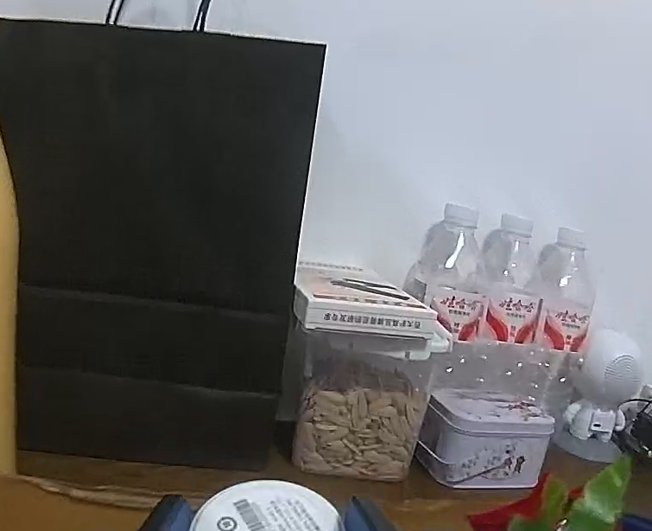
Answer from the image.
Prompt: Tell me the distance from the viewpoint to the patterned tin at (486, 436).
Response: 19.8 in

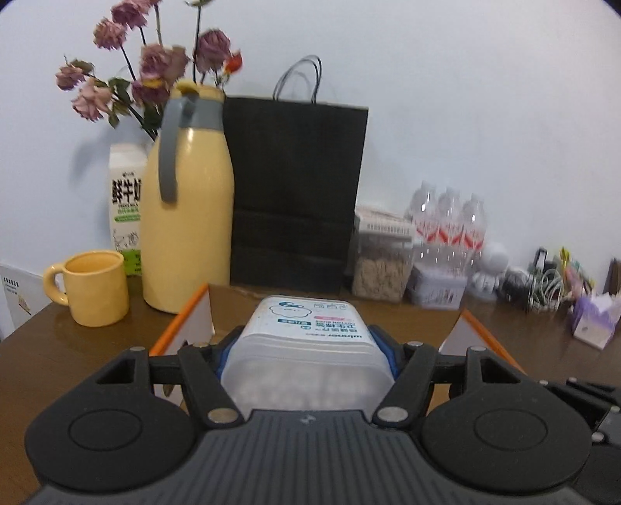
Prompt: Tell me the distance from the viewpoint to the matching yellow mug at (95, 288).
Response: 11.2 in

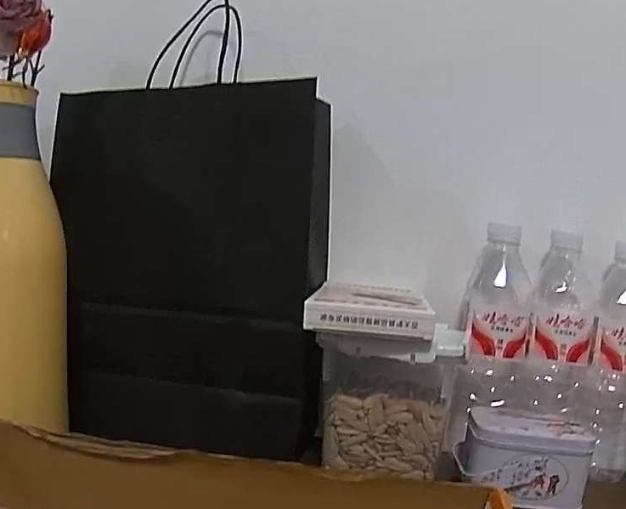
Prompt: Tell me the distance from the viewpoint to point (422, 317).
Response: 17.9 in

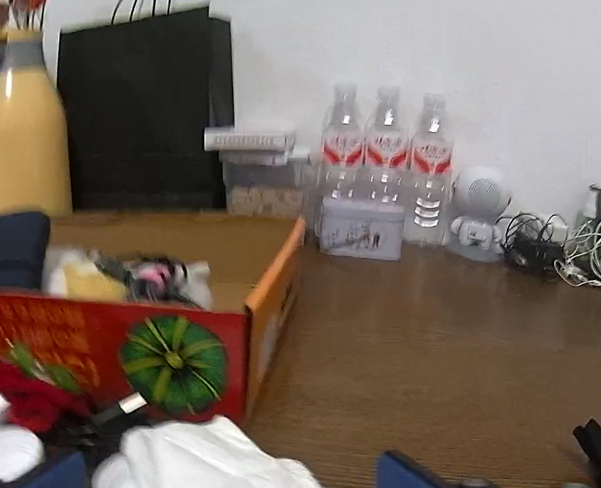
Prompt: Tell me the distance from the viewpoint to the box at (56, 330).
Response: 8.7 in

